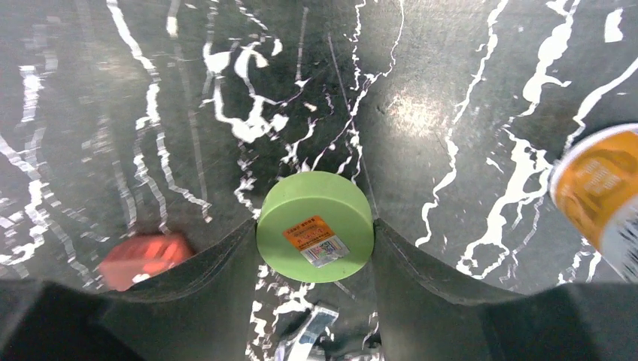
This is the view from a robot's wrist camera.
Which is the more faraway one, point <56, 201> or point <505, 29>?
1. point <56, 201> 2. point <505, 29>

1.

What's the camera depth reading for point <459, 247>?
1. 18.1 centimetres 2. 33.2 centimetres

1.

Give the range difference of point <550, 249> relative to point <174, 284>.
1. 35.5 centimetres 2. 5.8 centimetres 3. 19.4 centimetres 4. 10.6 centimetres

4.

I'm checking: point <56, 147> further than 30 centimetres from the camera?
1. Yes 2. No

2.

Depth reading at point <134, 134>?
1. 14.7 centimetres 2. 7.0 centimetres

1.

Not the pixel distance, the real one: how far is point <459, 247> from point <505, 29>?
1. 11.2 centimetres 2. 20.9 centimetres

1.

